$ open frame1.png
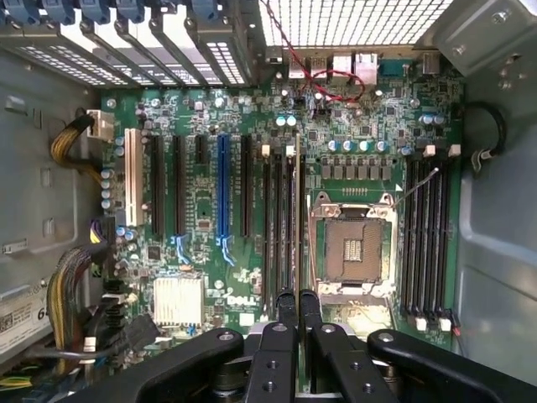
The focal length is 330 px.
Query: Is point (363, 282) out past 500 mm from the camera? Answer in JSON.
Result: {"value": false}
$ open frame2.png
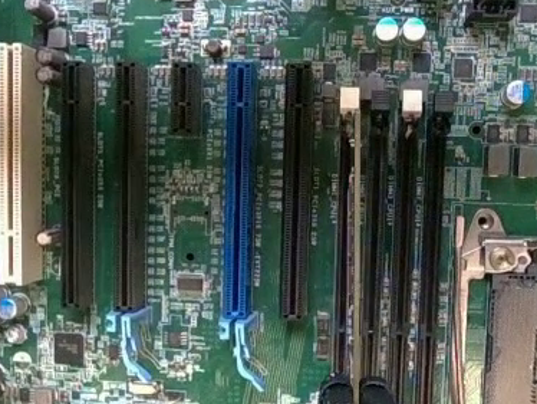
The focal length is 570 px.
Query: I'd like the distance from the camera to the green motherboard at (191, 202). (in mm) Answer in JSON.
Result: {"value_mm": 213}
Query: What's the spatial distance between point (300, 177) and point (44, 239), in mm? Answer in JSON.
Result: {"value_mm": 95}
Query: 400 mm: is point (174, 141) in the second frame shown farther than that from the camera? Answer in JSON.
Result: {"value": false}
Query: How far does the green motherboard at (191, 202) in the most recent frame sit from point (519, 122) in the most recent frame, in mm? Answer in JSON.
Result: {"value_mm": 121}
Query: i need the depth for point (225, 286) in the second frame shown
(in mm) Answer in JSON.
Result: {"value_mm": 206}
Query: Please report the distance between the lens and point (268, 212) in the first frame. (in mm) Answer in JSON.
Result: {"value_mm": 296}
